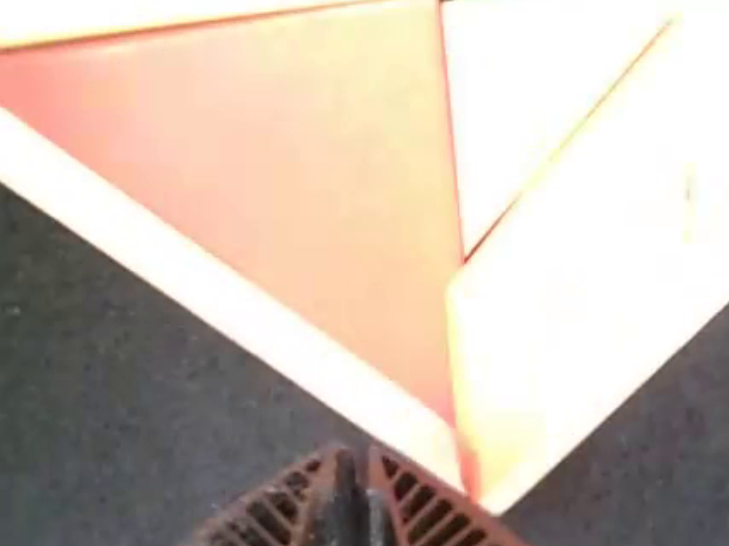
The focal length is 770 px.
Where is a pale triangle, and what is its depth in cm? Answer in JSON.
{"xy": [533, 57], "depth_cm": 10.9}
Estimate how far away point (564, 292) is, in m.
0.123
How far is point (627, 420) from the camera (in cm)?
14.2
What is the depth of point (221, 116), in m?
0.114
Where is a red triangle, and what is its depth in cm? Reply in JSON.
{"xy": [285, 140], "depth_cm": 11.5}
